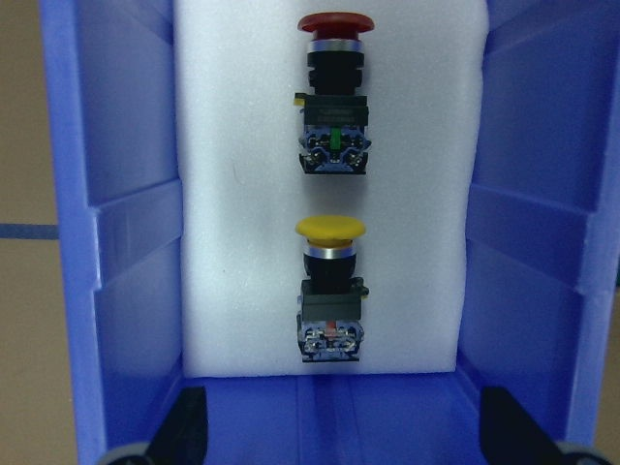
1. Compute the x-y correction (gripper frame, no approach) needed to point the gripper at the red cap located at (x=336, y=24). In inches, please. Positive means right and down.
[-0.1, -5.9]
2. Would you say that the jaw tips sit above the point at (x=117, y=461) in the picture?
yes
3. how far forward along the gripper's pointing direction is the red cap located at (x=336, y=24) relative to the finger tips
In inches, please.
2.7
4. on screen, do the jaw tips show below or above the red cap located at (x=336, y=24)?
below
